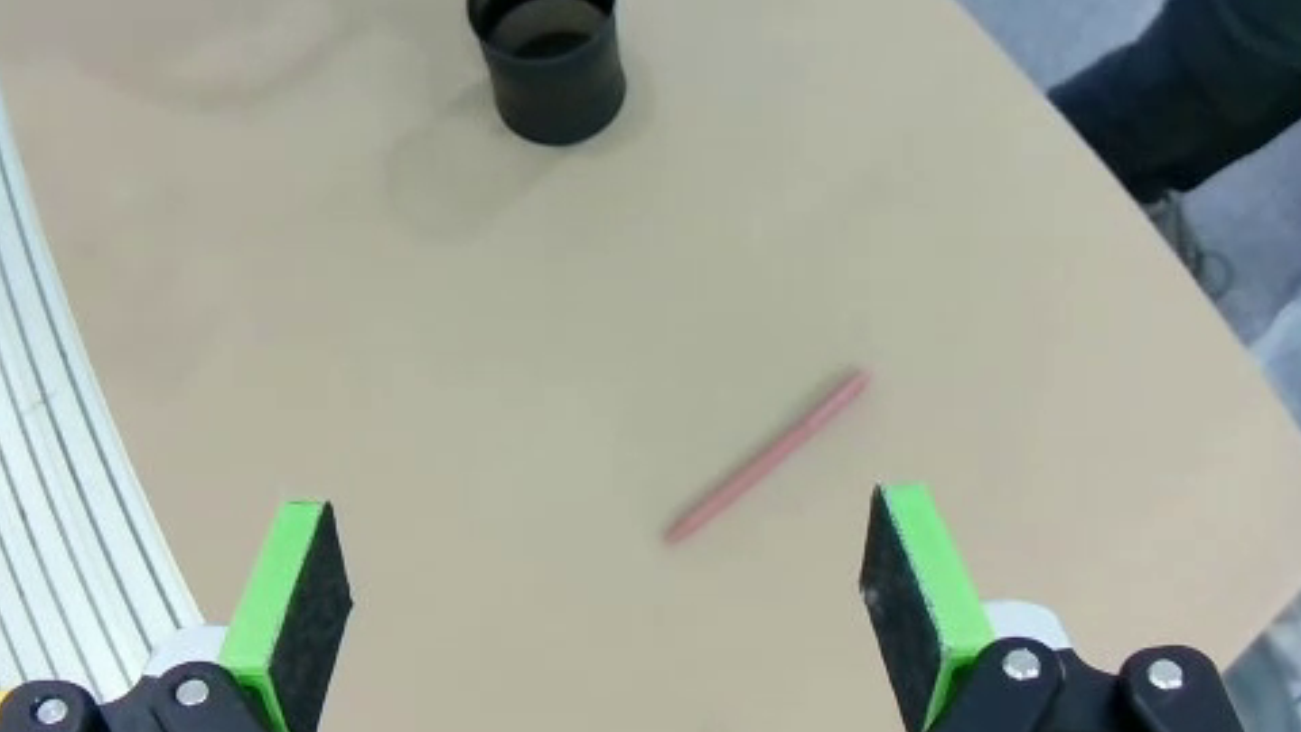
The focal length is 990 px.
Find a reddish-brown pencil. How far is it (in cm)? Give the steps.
Position in the image: (765, 454)
Endpoints: (666, 542), (868, 374)
Size in pixels = √((868 - 666)² + (542 - 374)²) = 263 px
True size ≈ 14.3 cm
Distance = focal length × true size / size in pixels = 990 × 14.3 / 263 = 53.8 cm
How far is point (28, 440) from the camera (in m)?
0.69
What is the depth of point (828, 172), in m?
0.57
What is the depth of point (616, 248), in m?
0.57
